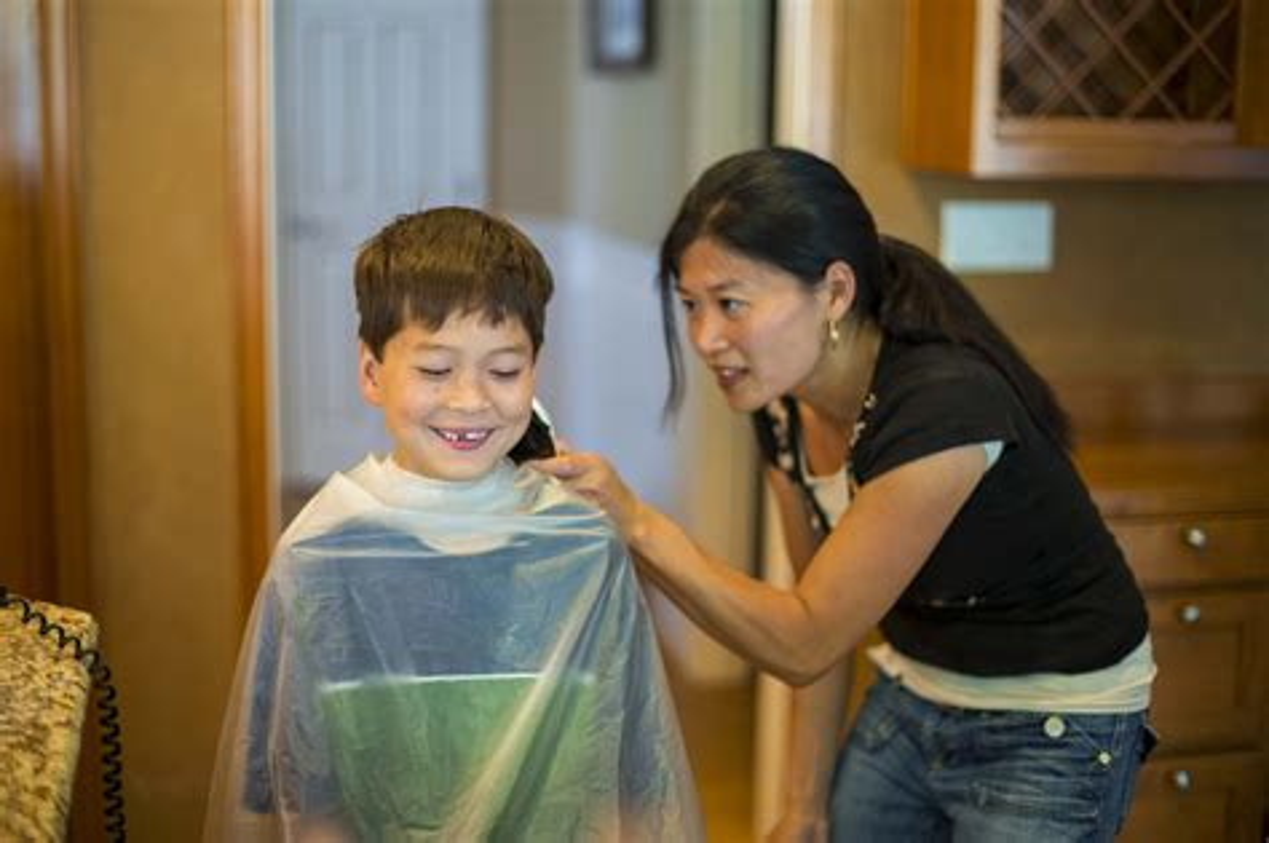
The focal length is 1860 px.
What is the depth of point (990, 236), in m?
3.283
